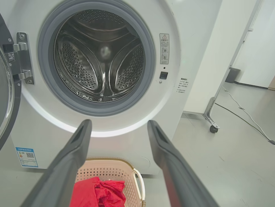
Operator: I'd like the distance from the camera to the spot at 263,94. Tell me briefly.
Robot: It's roughly 226.2 cm from the lens.
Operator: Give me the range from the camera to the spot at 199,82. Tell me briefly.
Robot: 106.7 cm.
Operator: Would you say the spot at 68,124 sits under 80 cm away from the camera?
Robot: yes
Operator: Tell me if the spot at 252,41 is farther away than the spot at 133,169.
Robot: yes
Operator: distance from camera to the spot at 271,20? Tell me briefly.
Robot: Roughly 206.3 cm.
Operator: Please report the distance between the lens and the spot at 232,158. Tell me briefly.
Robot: Its depth is about 82.5 cm.
